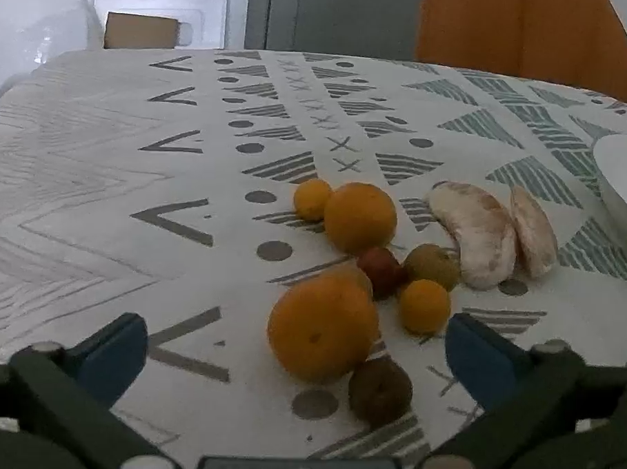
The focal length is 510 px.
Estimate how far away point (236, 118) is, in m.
0.387
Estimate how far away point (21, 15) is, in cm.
149.8
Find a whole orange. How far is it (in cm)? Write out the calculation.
Position in the image: (359, 215)
Edge pixels: (324, 228), (393, 205)
Apparent size = √((393 - 324)² + (228 - 205)²) = 73 px
Physical size ≈ 3.8 cm
Distance = focal length × physical size / apparent size = 510 × 3.8 / 73 = 26.5 cm
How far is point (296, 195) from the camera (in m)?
0.289
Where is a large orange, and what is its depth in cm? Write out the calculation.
Position in the image: (321, 330)
Edge pixels: (277, 358), (368, 297)
Apparent size = √((368 - 277)² + (358 - 297)²) = 110 px
Physical size ≈ 4.2 cm
Distance = focal length × physical size / apparent size = 510 × 4.2 / 110 = 19.5 cm
